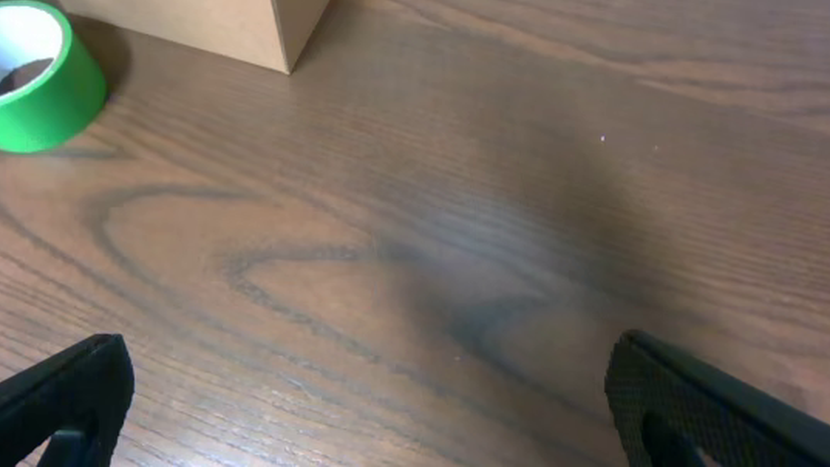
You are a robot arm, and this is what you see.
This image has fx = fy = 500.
For a student exercise: find the displacement, in the gripper frame, from the fingertips to the green roll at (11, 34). A rough figure will do. Answer: left: 24 cm; up: 2 cm; forward: 28 cm
